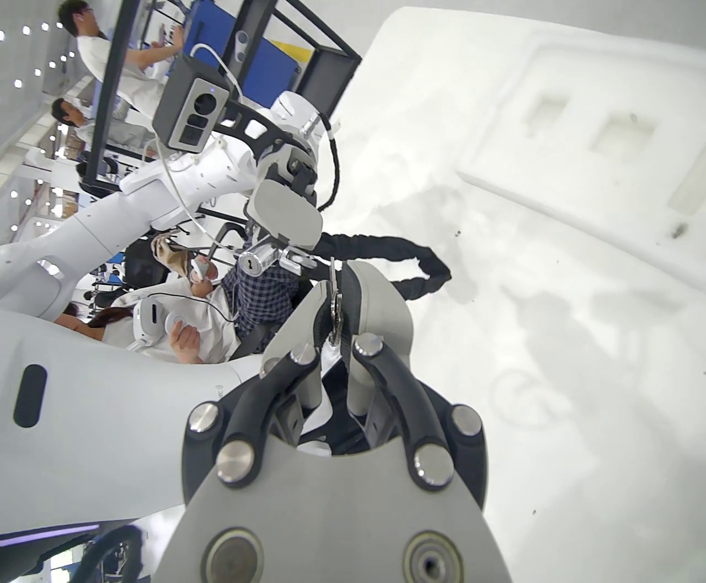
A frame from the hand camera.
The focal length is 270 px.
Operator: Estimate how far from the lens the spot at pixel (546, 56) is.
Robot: approx. 307 millimetres
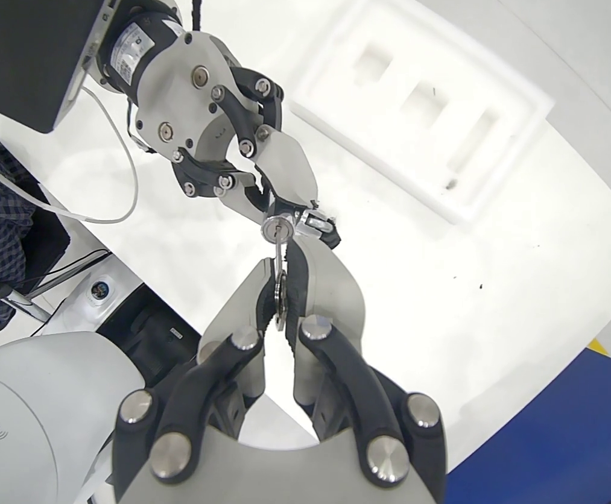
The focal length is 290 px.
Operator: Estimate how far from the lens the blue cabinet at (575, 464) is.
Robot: approx. 381 millimetres
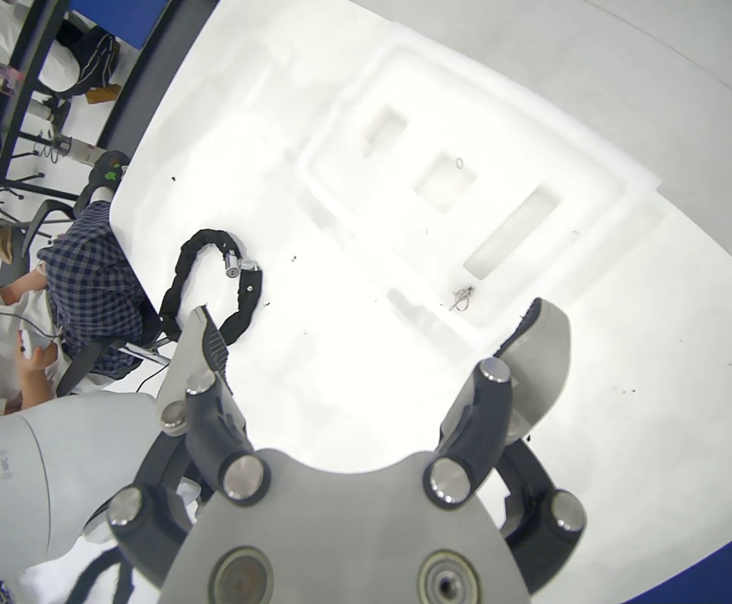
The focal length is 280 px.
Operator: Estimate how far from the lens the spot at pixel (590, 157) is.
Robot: approx. 216 millimetres
